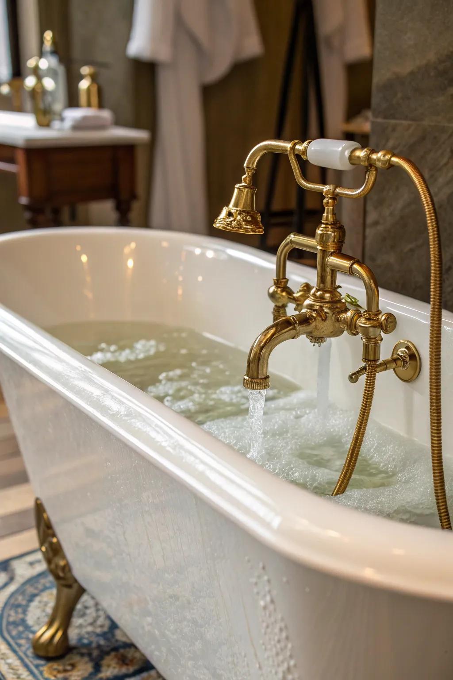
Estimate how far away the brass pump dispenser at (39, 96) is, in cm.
273.4
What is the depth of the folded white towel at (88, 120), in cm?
266.4
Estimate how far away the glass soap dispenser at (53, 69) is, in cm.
275.0
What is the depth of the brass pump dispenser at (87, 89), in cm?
280.7
